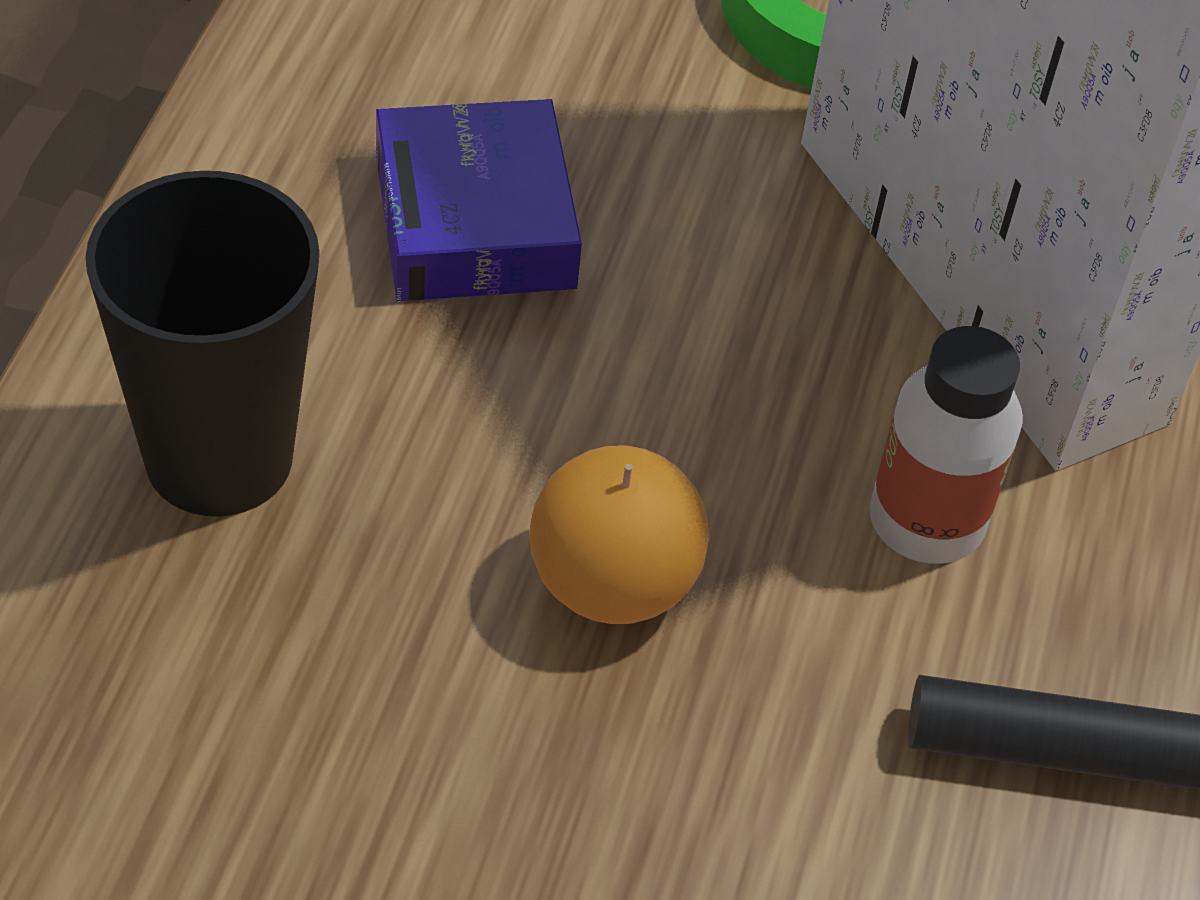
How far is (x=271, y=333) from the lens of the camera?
79.0cm

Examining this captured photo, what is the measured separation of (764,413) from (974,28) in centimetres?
16.1

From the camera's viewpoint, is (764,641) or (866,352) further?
(866,352)

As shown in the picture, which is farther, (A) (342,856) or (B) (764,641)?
(B) (764,641)

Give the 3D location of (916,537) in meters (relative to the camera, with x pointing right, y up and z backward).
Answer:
(0.112, -0.031, -0.872)

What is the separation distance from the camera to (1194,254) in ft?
2.75

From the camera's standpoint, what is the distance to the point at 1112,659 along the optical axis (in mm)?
862

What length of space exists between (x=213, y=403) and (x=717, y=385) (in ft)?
0.68

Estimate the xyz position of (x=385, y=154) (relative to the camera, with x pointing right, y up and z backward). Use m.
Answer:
(-0.082, 0.113, -0.947)

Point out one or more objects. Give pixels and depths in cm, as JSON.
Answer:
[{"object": "cup", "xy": [202, 285], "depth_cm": 85.7}, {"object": "bottle", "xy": [949, 448], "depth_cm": 83.2}]

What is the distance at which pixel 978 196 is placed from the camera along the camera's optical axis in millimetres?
894

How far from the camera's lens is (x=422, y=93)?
39.66 inches

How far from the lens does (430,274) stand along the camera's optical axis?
92.8 cm

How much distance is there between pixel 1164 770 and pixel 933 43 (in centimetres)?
27.0

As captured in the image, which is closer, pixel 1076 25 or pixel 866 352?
pixel 1076 25

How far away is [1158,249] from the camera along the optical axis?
822 millimetres

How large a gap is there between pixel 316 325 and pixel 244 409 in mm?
116

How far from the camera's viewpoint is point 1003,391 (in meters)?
0.82
